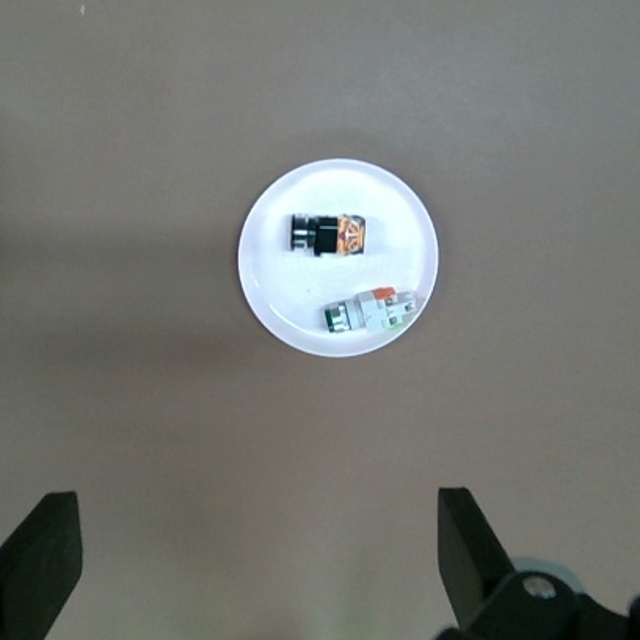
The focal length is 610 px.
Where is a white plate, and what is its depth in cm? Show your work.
Location: (289, 286)
Edge pixels: (239, 258), (436, 258)
Apparent span = 436 - 239 = 197 px
Real span ≈ 18.4 cm
Distance = focal length · real span / apparent span = 610 · 18.4 / 197 = 57.0 cm
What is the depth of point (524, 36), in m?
0.536
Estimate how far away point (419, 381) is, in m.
0.599
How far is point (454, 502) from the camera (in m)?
0.139
